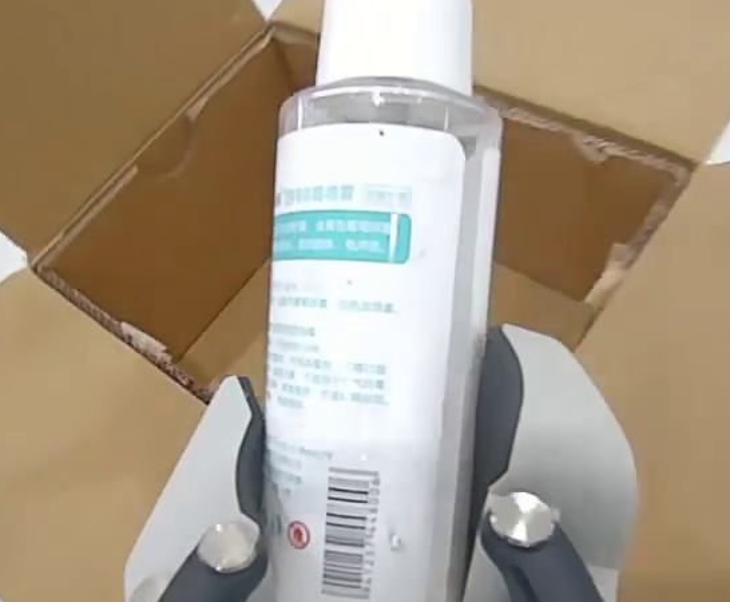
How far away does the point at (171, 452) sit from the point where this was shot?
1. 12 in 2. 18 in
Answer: 1
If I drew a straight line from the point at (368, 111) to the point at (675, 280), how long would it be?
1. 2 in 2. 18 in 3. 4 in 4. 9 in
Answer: 4
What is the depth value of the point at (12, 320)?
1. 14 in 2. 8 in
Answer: 1
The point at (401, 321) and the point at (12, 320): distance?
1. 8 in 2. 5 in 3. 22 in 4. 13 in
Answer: 4
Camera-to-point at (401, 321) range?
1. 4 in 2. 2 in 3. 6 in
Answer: 1
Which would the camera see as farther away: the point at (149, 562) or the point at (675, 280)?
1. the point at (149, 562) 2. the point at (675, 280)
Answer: 2
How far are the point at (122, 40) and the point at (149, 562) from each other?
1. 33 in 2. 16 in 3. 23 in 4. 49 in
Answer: 2
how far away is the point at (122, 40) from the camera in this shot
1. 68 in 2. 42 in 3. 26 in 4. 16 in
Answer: 4
